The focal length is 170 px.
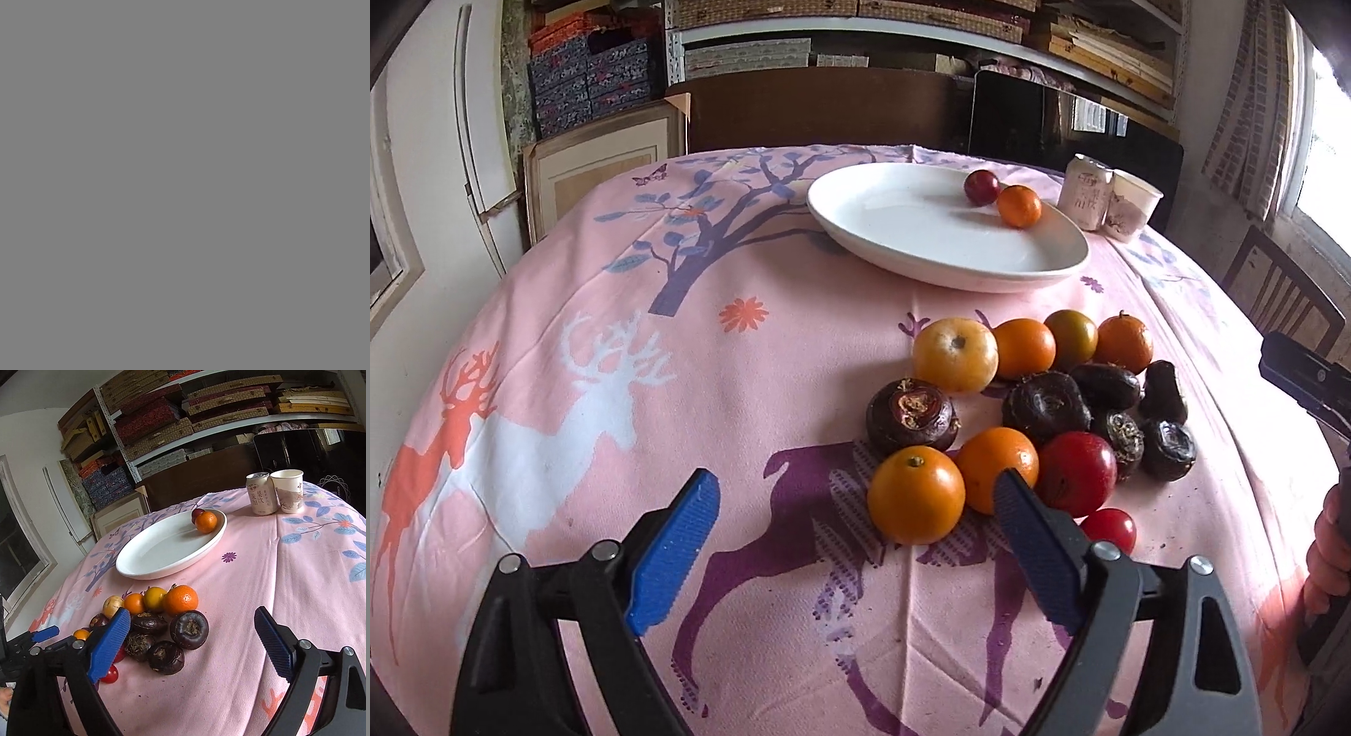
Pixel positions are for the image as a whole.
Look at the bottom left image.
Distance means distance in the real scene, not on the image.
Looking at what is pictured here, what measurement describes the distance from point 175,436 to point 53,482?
1.125 metres

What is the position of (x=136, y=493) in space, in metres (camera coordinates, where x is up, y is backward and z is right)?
(0.466, -1.263, -0.365)

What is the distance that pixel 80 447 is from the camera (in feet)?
3.948

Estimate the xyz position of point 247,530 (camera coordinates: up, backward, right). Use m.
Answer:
(0.047, -0.330, 0.129)

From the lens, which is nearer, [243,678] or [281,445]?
[243,678]

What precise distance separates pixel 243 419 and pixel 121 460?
42.04 inches

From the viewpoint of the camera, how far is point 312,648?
55mm

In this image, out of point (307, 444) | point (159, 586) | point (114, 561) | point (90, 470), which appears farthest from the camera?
point (90, 470)

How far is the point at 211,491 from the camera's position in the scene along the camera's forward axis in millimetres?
1151

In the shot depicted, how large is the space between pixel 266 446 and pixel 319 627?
3.524ft

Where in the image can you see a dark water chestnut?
(189, 629)

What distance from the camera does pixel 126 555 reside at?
40.4 cm

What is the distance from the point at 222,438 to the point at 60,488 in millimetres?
1434

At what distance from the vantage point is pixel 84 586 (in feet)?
1.387

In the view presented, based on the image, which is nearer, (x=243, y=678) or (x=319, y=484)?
(x=243, y=678)

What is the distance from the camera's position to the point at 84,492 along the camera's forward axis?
1478mm

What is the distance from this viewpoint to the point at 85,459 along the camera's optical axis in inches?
54.15

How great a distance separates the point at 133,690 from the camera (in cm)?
14.6
